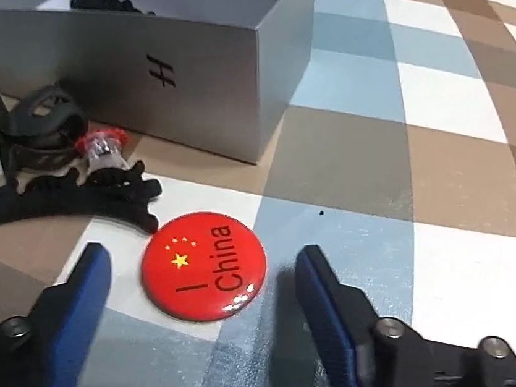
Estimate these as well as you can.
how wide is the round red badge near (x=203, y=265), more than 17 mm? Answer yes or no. yes
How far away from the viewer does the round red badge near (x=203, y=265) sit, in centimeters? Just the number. 12.5
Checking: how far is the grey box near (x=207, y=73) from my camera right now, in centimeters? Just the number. 14.3
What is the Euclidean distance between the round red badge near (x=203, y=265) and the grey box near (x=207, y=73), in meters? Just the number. 0.070
